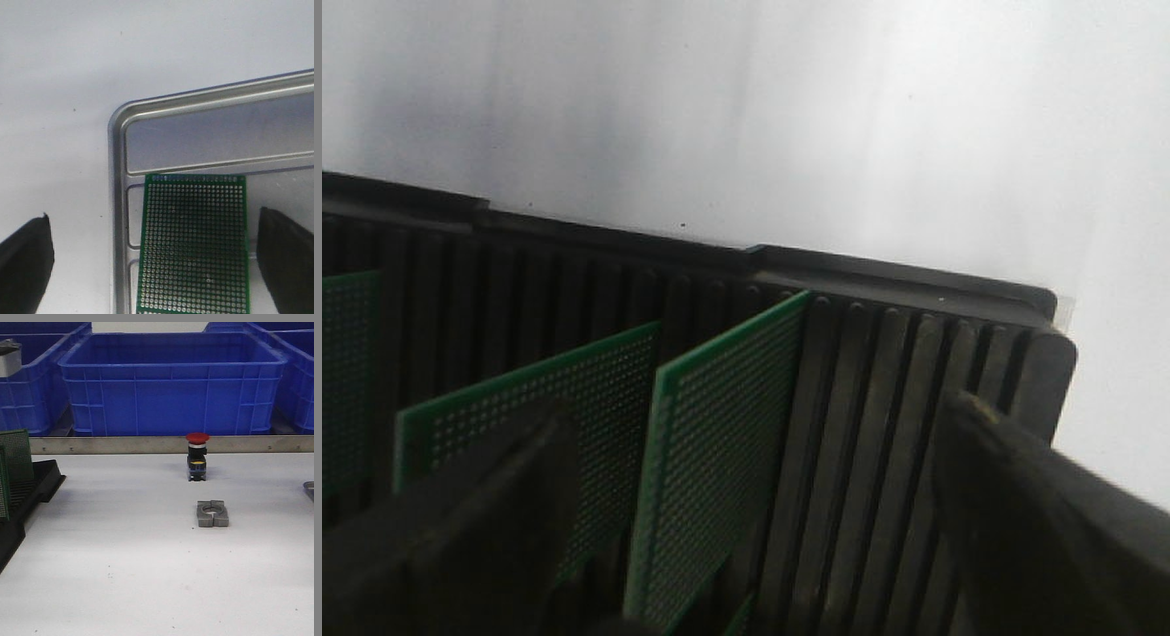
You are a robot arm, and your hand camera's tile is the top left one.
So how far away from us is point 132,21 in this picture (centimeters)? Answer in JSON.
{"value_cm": 24.7}
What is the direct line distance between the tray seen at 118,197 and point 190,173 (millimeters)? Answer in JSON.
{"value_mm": 48}
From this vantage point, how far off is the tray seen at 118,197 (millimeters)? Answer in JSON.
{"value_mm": 204}
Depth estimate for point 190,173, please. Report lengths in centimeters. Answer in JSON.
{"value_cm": 20.0}
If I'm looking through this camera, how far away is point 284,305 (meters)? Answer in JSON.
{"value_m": 0.100}
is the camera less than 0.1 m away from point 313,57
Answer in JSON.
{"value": false}
